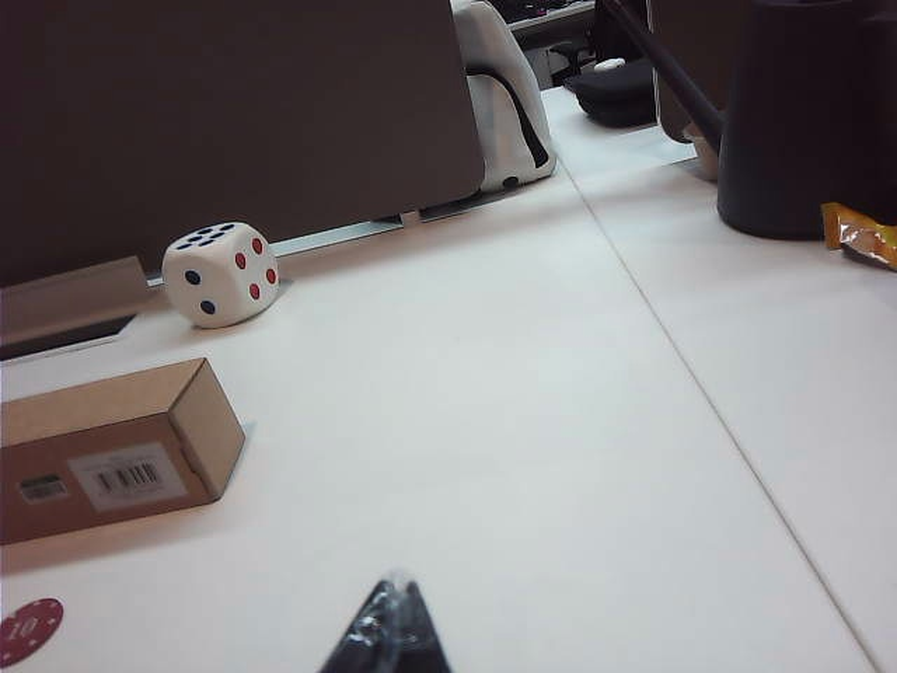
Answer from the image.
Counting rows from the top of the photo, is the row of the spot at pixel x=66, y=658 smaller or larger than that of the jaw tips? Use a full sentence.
The row number is larger for the spot at pixel x=66, y=658.
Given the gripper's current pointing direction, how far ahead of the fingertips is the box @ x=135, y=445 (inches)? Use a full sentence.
Ignoring sideways offset, the box @ x=135, y=445 is ahead of the fingertips along the gripper's axis by 8.5 inches.
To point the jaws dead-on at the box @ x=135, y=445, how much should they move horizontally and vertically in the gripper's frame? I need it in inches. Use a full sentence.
The in-plane displacement from the gripper axis to the box @ x=135, y=445 amounts to 7.1 inches left and 6.5 inches down.
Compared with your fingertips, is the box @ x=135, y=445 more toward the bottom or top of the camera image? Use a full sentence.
The box @ x=135, y=445 is nearer the top of the camera image than the fingertips.
